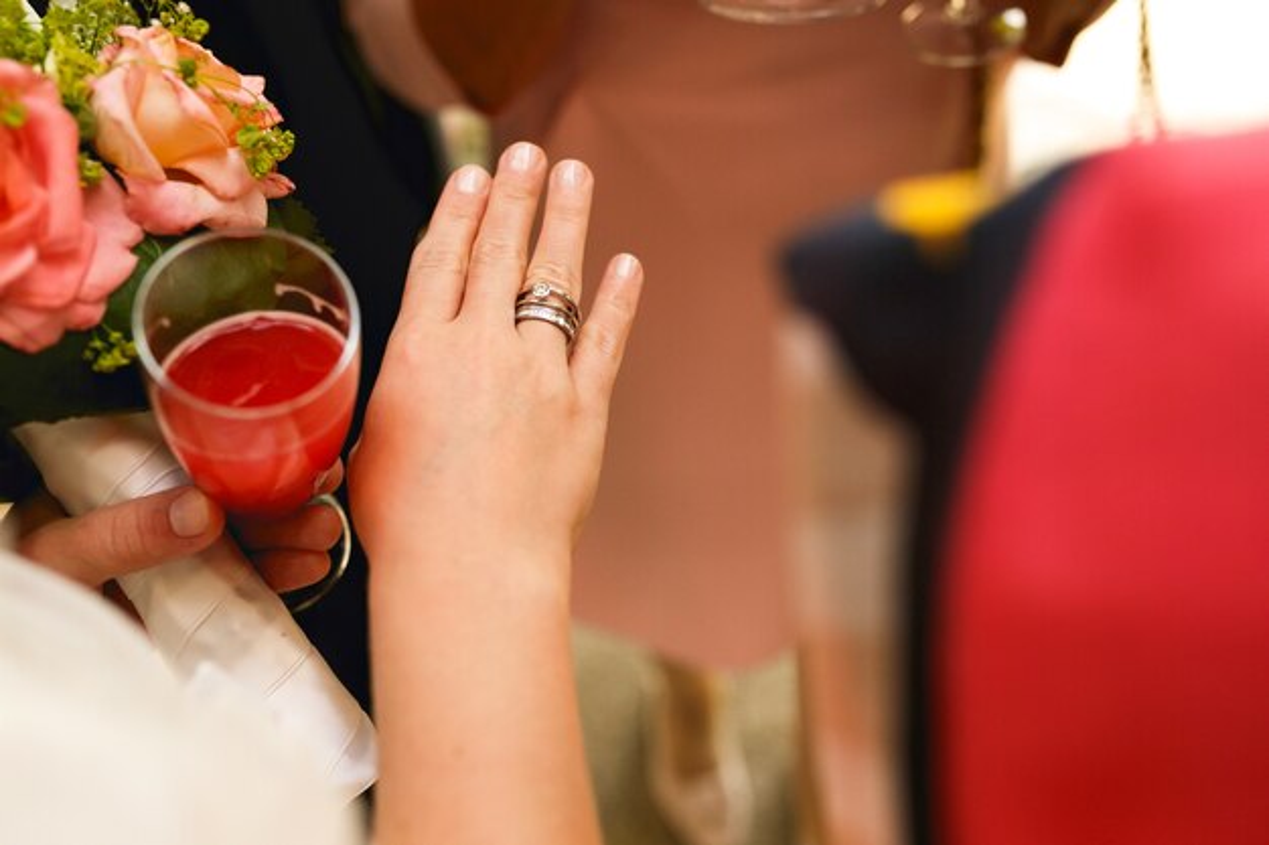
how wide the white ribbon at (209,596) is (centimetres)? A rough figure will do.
5 centimetres or so.

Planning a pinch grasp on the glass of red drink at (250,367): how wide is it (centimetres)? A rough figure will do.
Around 8 centimetres, I'd say.

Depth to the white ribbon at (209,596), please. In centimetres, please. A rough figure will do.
It's about 74 centimetres away.

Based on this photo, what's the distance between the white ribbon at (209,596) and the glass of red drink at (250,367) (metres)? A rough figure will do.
roughly 0.09 metres

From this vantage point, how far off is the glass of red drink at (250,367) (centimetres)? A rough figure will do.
It's about 71 centimetres away.

